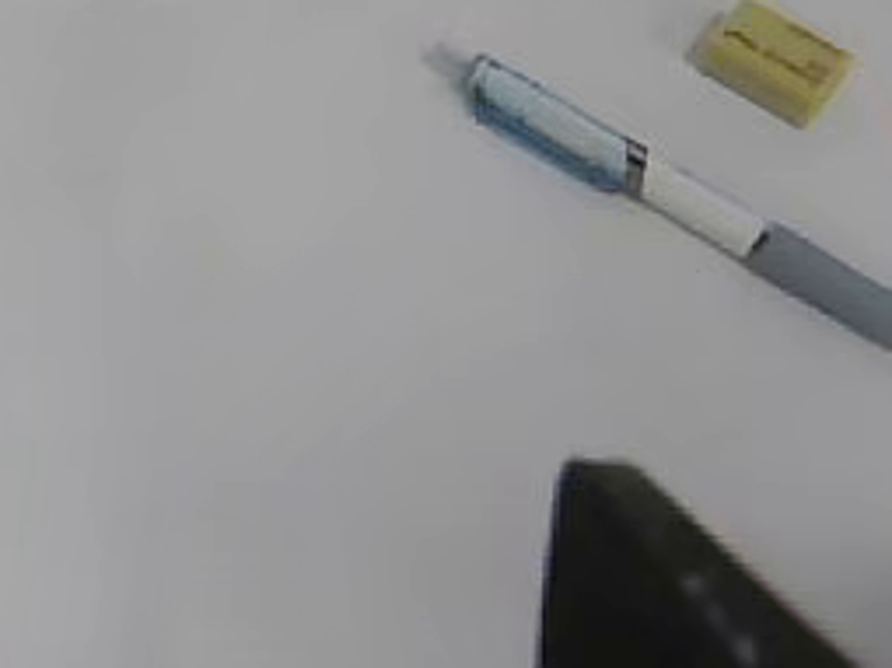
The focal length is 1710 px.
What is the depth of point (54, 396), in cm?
39.1
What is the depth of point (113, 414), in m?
0.389
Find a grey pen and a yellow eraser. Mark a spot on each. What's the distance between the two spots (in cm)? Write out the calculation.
Grey pen: pixel (508, 99), depth ≈ 44.0 cm
Yellow eraser: pixel (788, 68), depth ≈ 44.4 cm
Offset in the image plane ≈ 7.3 cm
Depth offset = 44.4 - 44.0 = 0.4 cm
Total distance = √(offset in the image plane² + depth offset²) = √(7.3² + 0.4²) = 7.3 cm
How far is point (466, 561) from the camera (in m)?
0.370
